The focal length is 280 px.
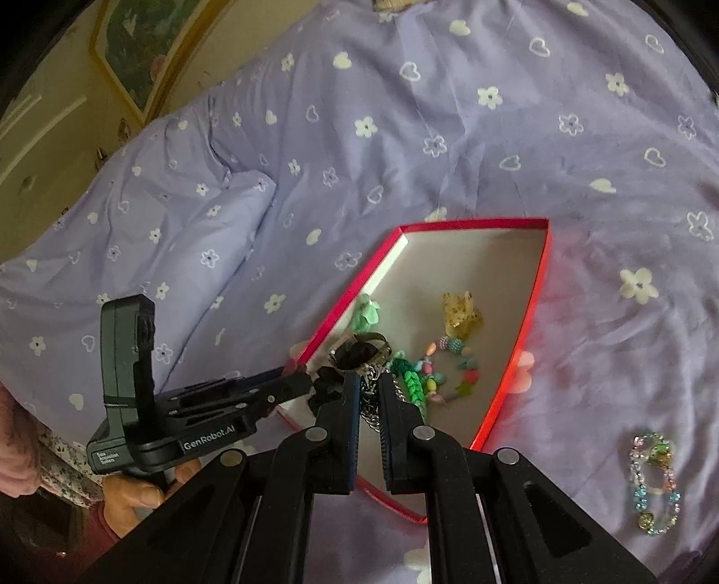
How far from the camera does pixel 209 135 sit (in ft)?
2.130

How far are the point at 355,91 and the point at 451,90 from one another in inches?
7.19

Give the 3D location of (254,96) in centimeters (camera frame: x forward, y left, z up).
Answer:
(49.6, 27.6, 52.5)

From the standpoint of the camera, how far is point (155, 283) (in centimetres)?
53.7

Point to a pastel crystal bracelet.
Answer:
[654, 485]

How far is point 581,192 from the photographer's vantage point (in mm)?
232

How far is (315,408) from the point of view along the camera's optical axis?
0.250m

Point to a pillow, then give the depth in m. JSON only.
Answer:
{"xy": [135, 233], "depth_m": 0.559}

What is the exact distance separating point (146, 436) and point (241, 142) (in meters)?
0.785

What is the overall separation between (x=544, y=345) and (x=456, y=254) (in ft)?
0.516

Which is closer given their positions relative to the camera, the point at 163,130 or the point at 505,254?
the point at 505,254

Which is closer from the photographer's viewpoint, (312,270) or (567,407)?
(567,407)

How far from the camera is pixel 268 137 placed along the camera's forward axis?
0.573 meters

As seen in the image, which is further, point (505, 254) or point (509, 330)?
point (505, 254)

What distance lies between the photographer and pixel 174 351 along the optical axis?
0.504 meters

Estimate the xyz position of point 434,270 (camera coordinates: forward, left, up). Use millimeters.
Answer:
(312, -80, 44)

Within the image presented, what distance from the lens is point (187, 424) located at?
12.7 centimetres

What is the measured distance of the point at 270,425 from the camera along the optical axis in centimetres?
27.8

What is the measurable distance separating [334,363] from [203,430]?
15.7 cm
